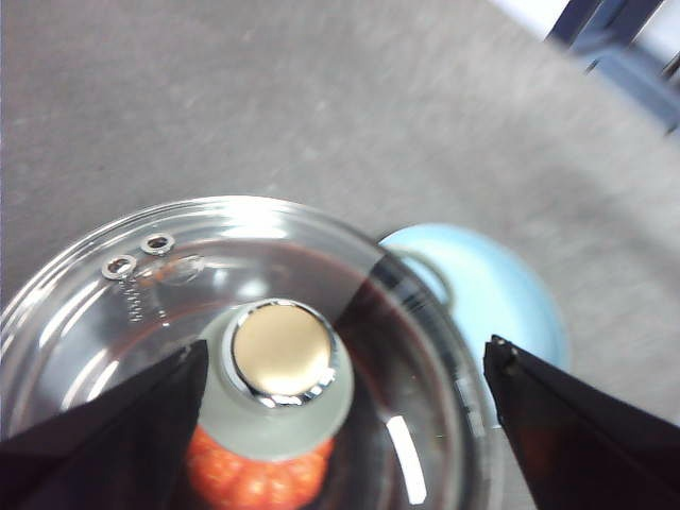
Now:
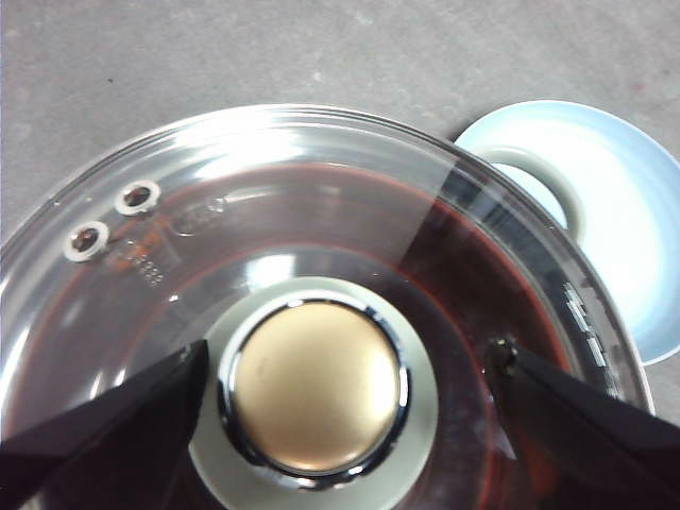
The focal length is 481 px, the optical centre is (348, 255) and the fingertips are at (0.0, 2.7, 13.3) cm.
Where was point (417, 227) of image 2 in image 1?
[349, 300]
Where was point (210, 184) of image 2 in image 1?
[206, 244]
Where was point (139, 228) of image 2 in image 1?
[153, 265]
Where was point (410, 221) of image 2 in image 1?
[345, 294]
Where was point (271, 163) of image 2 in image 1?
[248, 237]
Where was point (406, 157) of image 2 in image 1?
[347, 248]
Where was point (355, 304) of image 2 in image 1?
[309, 312]
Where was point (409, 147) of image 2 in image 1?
[350, 241]
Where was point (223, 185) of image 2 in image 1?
[213, 247]
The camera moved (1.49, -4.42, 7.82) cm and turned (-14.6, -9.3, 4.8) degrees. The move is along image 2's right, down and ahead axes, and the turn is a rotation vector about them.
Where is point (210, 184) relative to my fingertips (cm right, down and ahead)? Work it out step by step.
Same point in image 1: (206, 244)
Lens distortion: small
Without the rotation = (206, 244) rotated by (14.6, 9.3, -4.8) degrees = (279, 129)
Shift in x = 279 - 210 = 69 px
Pixels from centre = 279 - 348 = -69 px
Depth = (focal length × move right - pixels from centre × move ahead) / shift = (481 × 1.49 - (-69) × 7.82) / 69 = (716.69 - (-539.58)) / 69 = 1256.27 / 69 = 18.2 cm
Right of the camera = (x - centre x) × depth / focal length = (210 - 348) × 18.2 / 481 = -5.2 cm
Down from the camera = (y - centre y) × depth / focal length = (184 - 255) × 18.2 / 481 = -2.7 cm
Offset = (right, down, depth) - fingertips = (-5.2, -2.7, 18.2) - (0.0, 2.7, 13.3) = (-5.2, -5.4, 4.9) cm
Would the fingertips close on that exact spot? no
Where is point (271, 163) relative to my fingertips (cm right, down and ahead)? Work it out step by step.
Same point in image 1: (248, 237)
Lens distortion: small
Without the rotation = (248, 237) rotated by (14.6, 9.3, -4.8) degrees = (319, 117)
Shift in x = 319 - 271 = 48 px
Pixels from centre = 319 - 348 = -29 px
Depth = (focal length × move right - pixels from centre × move ahead) / shift = (481 × 1.49 - (-29) × 7.82) / 48 = (716.69 - (-226.78)) / 48 = 943.47 / 48 = 19.7 cm
Right of the camera = (x - centre x) × depth / focal length = (271 - 348) × 19.7 / 481 = -3.2 cm
Down from the camera = (y - centre y) × depth / focal length = (163 - 255) × 19.7 / 481 = -3.8 cm
Offset = (right, down, depth) - fingertips = (-3.2, -3.8, 19.7) - (0.0, 2.7, 13.3) = (-3.2, -6.5, 6.4) cm
Would the fingertips close on that exact spot? no
